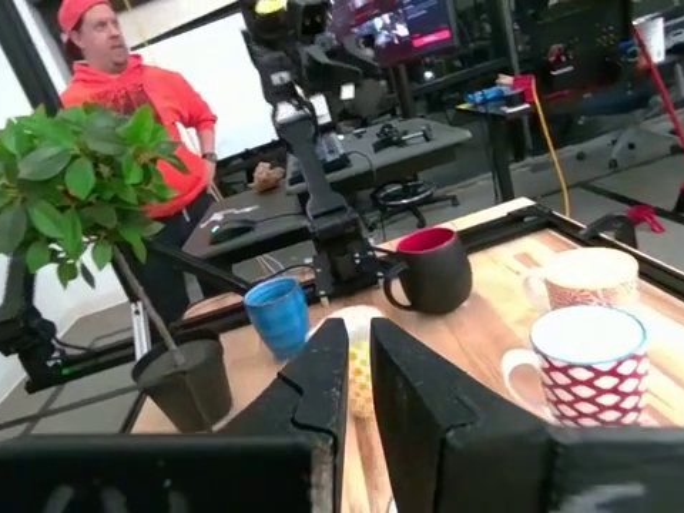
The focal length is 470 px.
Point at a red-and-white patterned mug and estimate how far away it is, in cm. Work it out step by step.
Pixel: (589, 275)
Endpoints: (524, 281), (637, 276)
Apparent span = √((637 - 524)² + (281 - 276)²) = 113 px
Actual span ≈ 11.0 cm
Depth = focal length × actual span / apparent span = 470 × 11.0 / 113 = 45.8 cm
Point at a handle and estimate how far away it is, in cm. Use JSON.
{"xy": [526, 356], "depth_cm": 39.8}
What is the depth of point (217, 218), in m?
1.351
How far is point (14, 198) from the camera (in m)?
0.425
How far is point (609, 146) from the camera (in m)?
3.425
